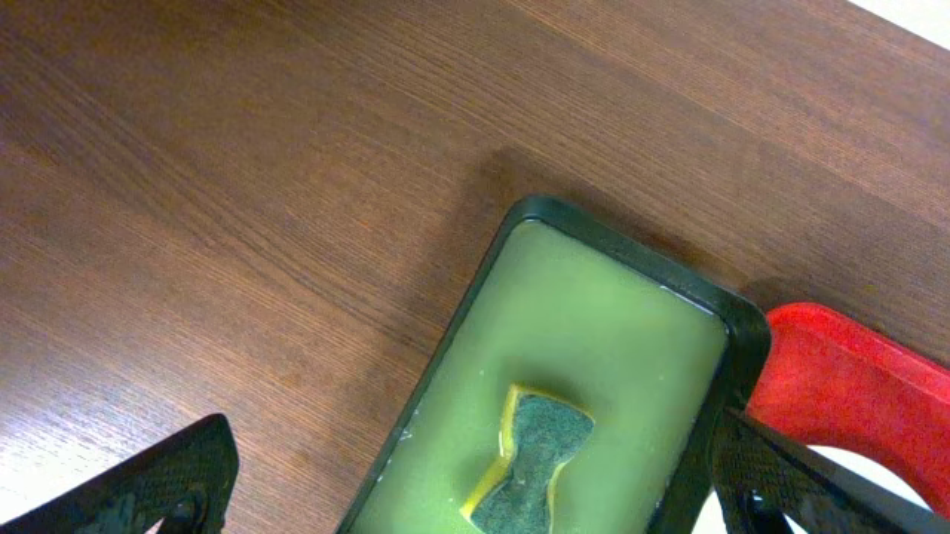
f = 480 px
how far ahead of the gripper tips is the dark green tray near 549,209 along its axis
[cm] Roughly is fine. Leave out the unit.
24
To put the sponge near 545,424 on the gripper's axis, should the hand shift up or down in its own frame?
down
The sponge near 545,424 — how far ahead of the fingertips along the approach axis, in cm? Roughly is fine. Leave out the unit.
16
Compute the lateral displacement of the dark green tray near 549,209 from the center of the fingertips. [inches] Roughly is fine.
right 2
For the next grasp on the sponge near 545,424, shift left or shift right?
right
